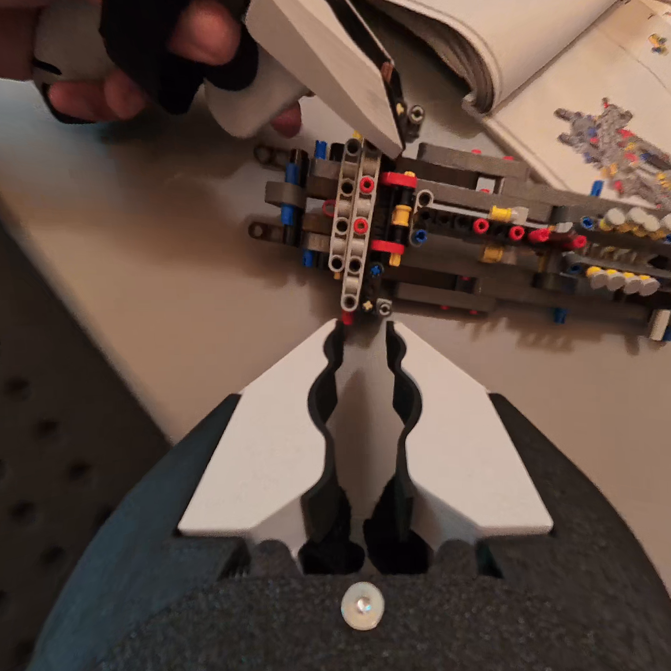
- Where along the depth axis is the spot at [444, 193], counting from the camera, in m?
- That's 0.157m.
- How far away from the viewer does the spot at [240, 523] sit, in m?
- The camera is 0.064m from the spot at [240, 523].
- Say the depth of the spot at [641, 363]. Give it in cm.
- Looks like 17.9cm.
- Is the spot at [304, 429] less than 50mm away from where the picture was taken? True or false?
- False.
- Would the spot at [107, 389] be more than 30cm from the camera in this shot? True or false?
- False.
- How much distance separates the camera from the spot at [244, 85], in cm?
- The spot at [244, 85] sits about 14.3cm away.
